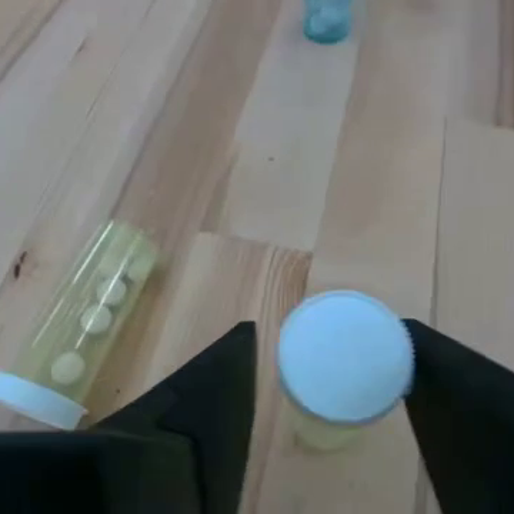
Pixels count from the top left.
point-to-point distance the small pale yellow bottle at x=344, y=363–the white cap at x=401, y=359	11 millimetres
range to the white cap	86 millimetres
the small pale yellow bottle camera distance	85 millimetres
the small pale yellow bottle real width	26 millimetres
